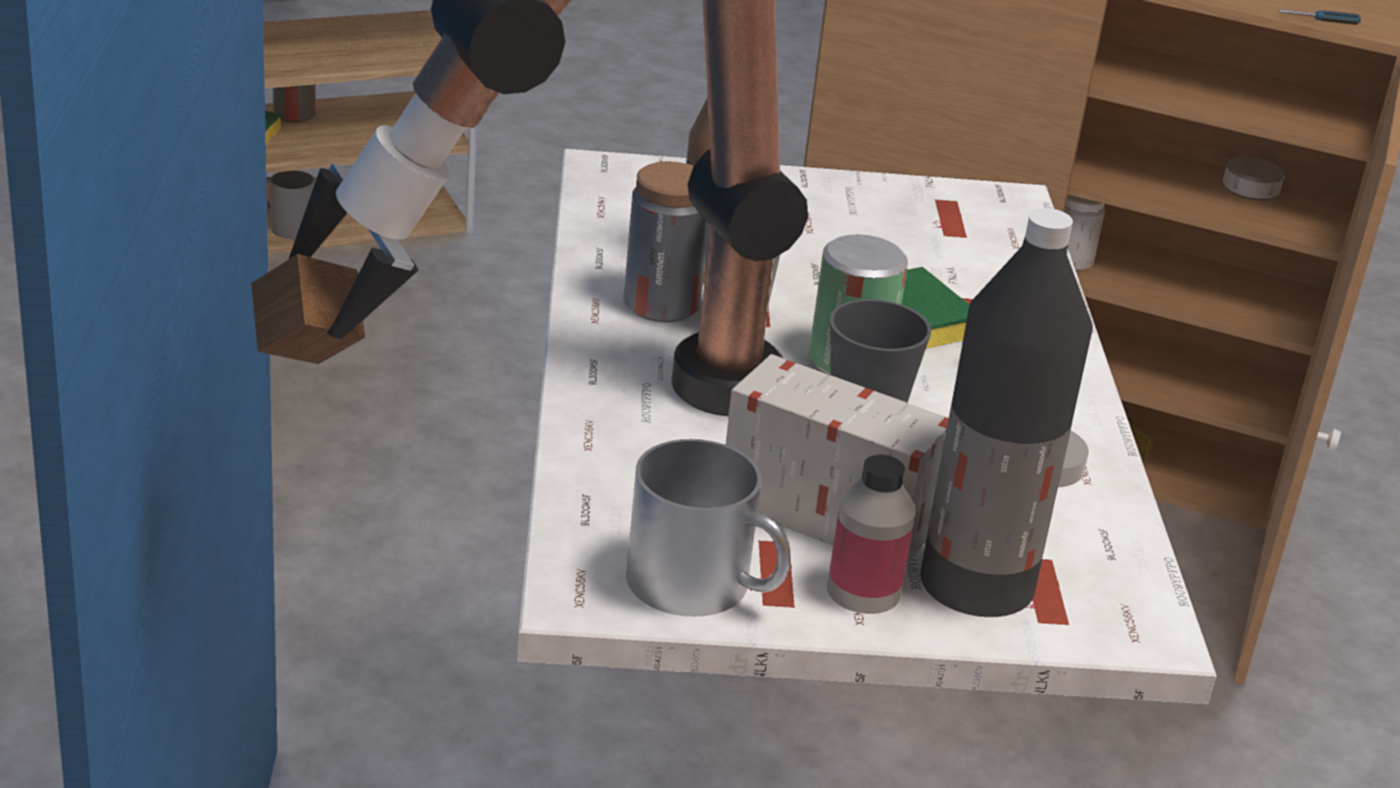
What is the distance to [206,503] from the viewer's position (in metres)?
1.970

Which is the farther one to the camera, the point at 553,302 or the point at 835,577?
the point at 553,302

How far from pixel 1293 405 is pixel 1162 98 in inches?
21.99

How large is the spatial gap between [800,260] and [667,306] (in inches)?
7.67

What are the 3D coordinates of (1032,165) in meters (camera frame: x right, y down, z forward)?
(0.488, -0.336, 3.078)

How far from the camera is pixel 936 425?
1.582 meters

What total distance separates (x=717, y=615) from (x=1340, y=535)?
197.2 cm

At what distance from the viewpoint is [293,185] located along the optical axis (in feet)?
12.242

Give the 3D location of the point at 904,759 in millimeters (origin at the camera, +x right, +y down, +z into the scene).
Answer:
(264, 472, 2708)

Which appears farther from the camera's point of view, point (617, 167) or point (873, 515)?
point (617, 167)

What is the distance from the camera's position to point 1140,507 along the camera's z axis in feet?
5.586

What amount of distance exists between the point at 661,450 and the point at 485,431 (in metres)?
1.753

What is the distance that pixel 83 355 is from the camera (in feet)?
4.709

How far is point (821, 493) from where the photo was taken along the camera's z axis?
5.250 ft

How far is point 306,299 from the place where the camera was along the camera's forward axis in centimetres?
153.9

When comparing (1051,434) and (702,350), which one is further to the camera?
(702,350)

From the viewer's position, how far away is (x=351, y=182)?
151.4 centimetres
